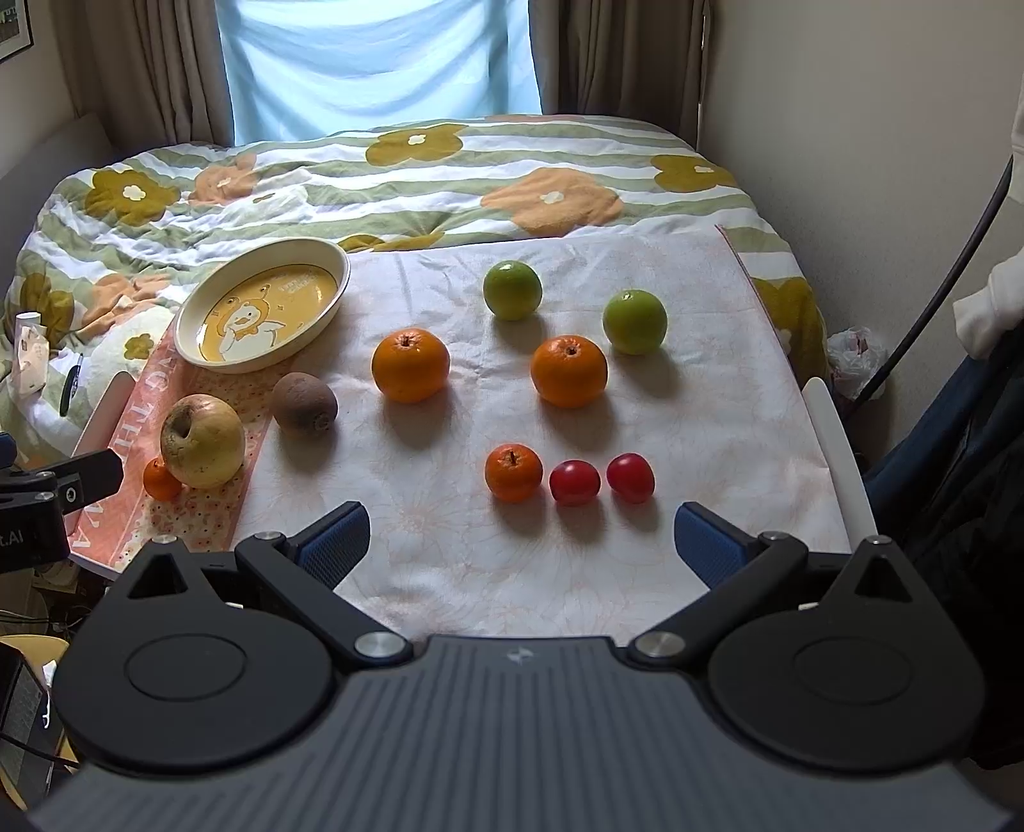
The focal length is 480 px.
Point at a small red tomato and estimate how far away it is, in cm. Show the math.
Position in the image: (631, 478)
Opposite edges: (619, 455), (643, 502)
Size in pixels = √((643 - 619)² + (502 - 455)²) = 53 px
Real size ≈ 3.5 cm
Distance from the camera = focal length × real size / size in pixels = 480 × 3.5 / 53 = 31.7 cm
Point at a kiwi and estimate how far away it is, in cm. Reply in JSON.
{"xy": [304, 406], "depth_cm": 33.5}
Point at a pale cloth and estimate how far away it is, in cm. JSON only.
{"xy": [712, 408], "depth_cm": 36.6}
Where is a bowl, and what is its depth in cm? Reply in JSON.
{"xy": [272, 299], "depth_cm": 46.0}
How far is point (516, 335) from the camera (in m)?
0.42
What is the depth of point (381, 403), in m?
0.38
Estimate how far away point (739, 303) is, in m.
0.44
